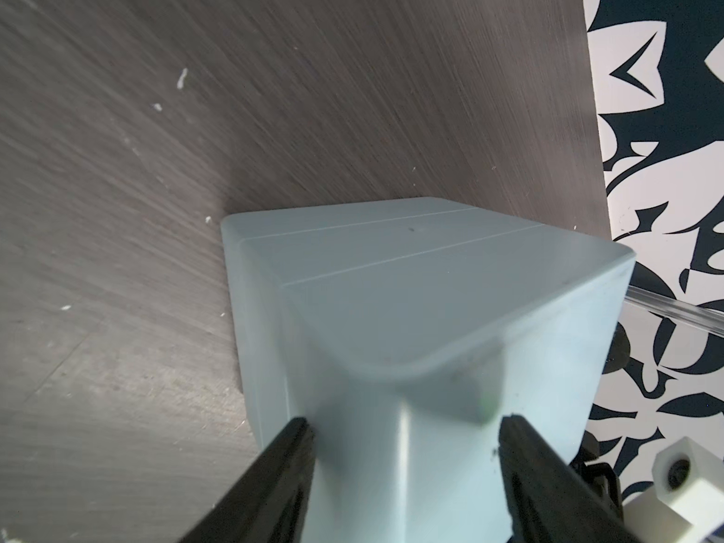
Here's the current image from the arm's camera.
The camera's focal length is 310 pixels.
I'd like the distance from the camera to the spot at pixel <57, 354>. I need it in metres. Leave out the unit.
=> 0.177
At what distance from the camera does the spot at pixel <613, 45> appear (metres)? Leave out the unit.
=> 0.353
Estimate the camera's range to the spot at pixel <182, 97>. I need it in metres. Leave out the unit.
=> 0.168
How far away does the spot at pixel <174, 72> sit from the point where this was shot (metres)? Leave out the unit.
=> 0.163
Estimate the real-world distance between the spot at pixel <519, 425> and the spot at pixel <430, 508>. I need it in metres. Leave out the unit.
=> 0.033
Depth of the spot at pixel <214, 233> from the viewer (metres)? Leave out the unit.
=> 0.195
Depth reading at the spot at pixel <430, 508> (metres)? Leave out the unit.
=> 0.087
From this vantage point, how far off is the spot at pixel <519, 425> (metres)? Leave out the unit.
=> 0.083
